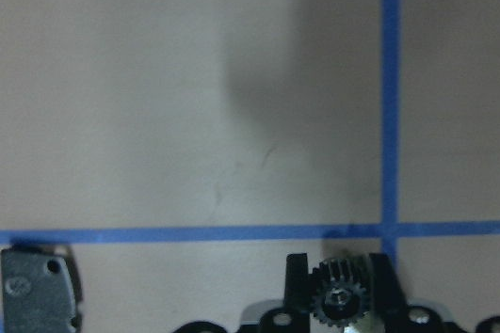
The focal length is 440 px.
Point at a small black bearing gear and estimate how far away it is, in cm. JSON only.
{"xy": [340, 285], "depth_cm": 13.9}
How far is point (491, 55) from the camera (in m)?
0.222
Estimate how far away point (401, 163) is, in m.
0.236
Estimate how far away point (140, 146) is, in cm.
22.3
